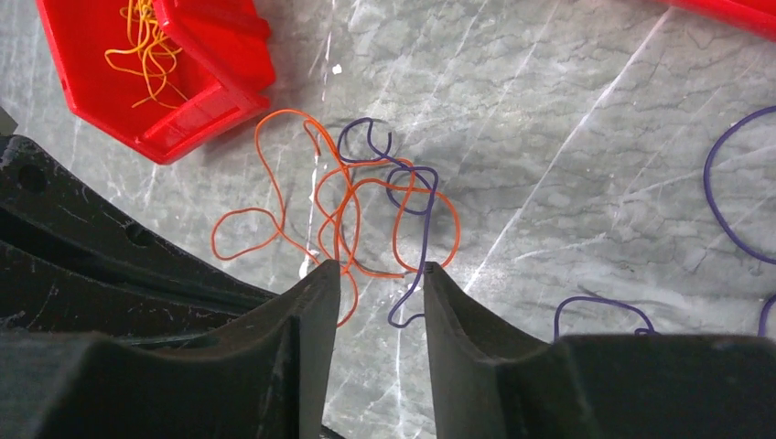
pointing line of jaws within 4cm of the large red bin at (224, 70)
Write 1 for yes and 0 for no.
0

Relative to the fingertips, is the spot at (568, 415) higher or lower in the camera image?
lower

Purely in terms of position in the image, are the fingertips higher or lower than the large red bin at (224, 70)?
lower

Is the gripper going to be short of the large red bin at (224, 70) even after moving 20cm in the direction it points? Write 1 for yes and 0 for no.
0

